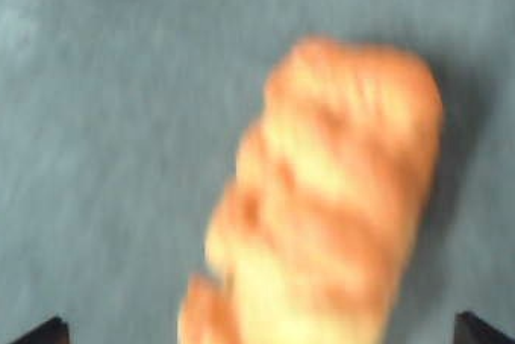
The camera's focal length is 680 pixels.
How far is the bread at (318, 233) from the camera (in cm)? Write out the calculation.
Real size ≈ 5.6 cm
Endpoints: (219, 200), (406, 263)
Size in the image = √((406 − 219)² + (263 − 200)²) = 197 px
Depth = focal length × real size ÷ size in the image = 680 × 5.6 ÷ 197 = 19.3 cm
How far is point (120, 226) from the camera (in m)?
0.25
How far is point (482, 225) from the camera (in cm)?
20.9
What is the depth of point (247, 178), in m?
0.20
